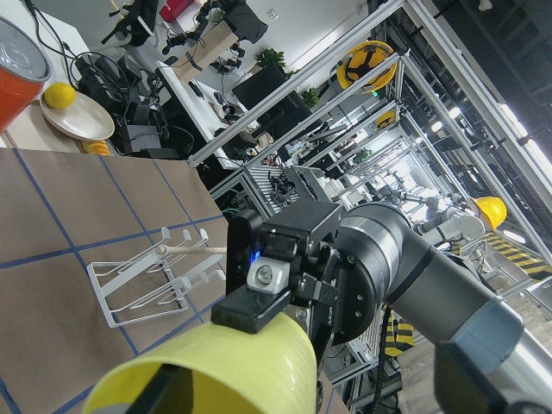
- proximity winner the spot at column 106, row 346 vs the spot at column 305, row 301: the spot at column 305, row 301
- d(the spot at column 136, row 395, the spot at column 305, row 301): 3.4 inches
- far object the spot at column 131, row 65 vs the spot at column 136, row 395: the spot at column 131, row 65
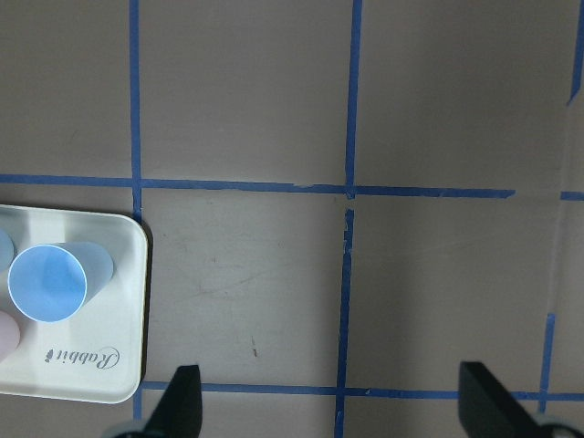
- d(the spot at column 210, row 225, the spot at column 464, row 121): 12.1 inches
